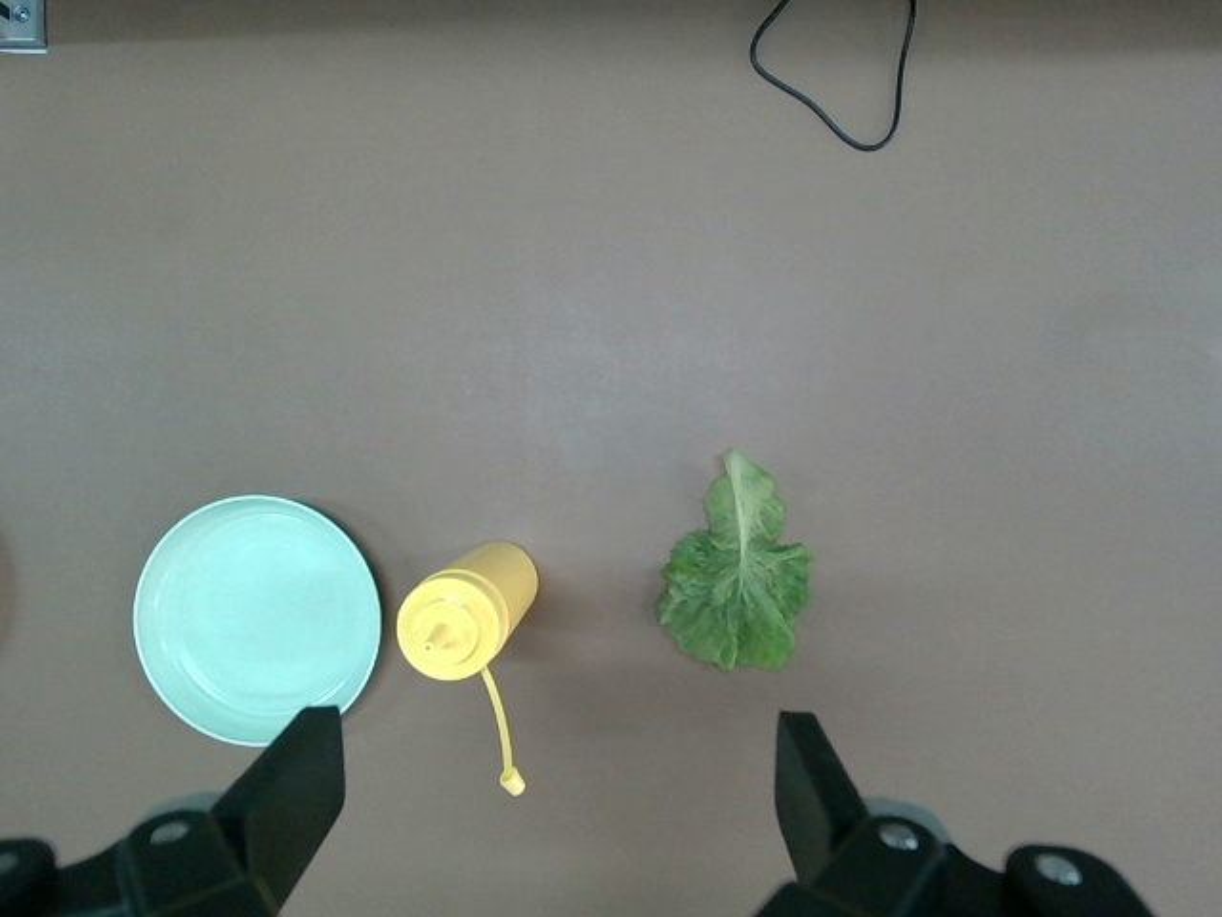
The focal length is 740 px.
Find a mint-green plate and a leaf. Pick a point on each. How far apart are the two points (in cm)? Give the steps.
Mint-green plate: pixel (256, 619), depth ≈ 59.5 cm
Leaf: pixel (732, 602), depth ≈ 57.7 cm
Difference across the image ≈ 38.2 cm
Depth difference = 59.5 − 57.7 = 1.8 cm
Straight-line distance = √(difference across the image² + depth difference²) = √(38.2² + 1.8²) = 38.2 cm
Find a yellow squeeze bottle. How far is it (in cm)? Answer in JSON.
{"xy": [461, 616], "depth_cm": 42.5}
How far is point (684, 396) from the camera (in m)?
0.591
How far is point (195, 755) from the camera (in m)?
0.606
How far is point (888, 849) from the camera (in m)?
0.101
